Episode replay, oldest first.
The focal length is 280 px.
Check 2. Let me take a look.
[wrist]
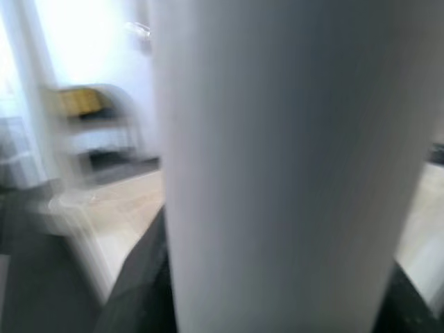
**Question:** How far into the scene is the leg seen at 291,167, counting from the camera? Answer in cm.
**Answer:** 4.6

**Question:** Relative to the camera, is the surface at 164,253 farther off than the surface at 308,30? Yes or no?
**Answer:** yes

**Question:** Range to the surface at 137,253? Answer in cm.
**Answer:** 6.6

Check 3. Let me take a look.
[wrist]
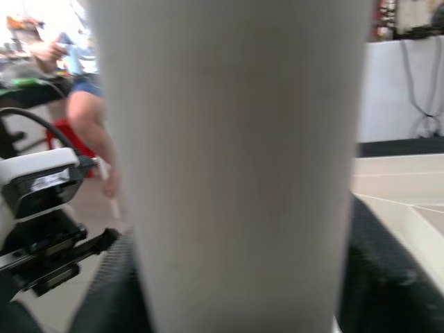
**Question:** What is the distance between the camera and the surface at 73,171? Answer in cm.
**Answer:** 19.1

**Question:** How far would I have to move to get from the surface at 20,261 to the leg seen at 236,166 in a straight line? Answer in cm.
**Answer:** 22.4

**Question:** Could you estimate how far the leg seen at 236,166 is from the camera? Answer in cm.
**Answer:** 4.7

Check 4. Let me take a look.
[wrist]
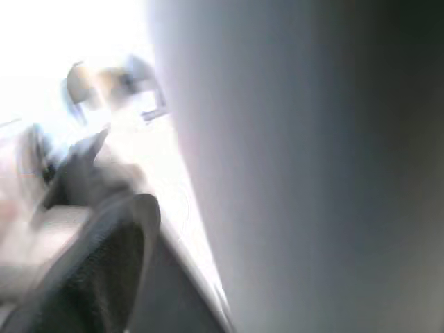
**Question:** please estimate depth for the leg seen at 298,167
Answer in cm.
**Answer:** 20.2

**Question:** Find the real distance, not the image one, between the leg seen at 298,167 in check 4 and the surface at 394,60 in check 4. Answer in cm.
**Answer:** 9.5

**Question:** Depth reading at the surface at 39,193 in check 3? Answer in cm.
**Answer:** 18.1

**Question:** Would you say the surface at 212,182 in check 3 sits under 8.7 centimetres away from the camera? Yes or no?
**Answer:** yes

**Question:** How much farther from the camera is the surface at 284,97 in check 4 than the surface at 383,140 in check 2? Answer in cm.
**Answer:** 13.7

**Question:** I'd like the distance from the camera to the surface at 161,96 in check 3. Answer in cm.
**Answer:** 4.4

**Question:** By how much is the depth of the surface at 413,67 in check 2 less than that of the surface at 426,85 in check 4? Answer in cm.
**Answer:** 10.3

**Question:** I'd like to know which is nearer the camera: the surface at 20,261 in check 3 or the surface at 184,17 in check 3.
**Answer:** surface at 184,17 in check 3

